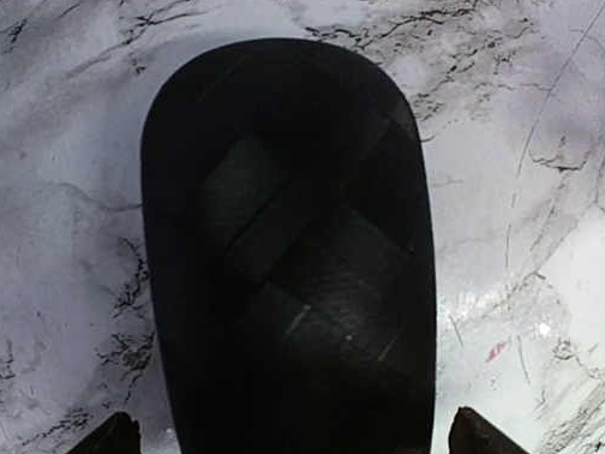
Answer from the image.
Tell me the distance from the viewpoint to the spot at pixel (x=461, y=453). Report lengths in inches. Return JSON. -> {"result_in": 3}
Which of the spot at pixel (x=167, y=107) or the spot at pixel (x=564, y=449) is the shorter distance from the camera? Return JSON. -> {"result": "spot at pixel (x=167, y=107)"}
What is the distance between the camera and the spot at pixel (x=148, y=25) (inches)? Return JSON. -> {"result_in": 4}
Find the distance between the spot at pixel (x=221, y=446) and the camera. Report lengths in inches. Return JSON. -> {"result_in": 3}
